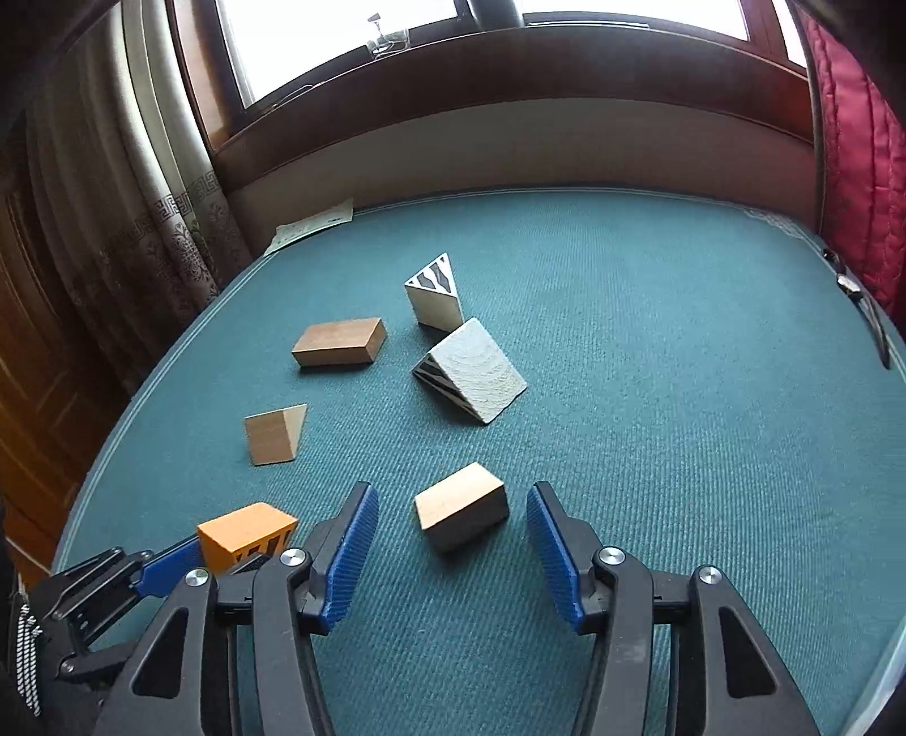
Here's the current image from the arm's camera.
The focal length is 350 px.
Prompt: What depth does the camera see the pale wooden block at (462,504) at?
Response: Approx. 10.9 cm

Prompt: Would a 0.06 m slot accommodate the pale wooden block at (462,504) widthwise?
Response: Yes

